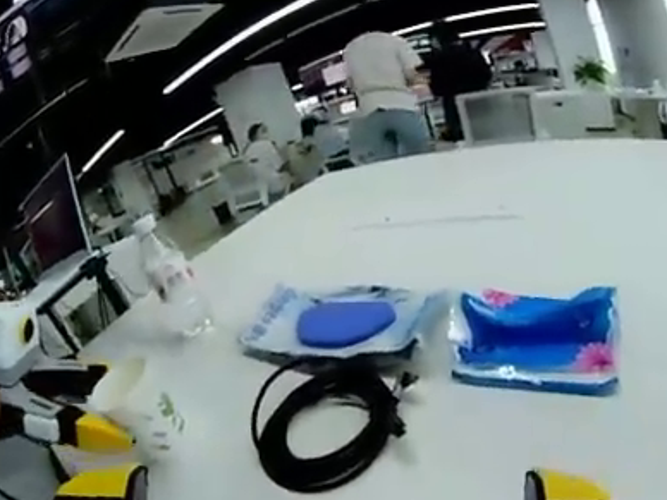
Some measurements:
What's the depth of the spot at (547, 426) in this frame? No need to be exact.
18 centimetres, roughly.
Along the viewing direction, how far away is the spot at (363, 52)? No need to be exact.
Roughly 205 centimetres.
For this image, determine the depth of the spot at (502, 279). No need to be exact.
35 centimetres, roughly.
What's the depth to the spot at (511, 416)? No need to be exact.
Its depth is about 20 centimetres.
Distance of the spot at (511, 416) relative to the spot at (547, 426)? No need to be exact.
Looks like 3 centimetres.
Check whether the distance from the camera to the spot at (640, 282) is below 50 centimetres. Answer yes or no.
Yes
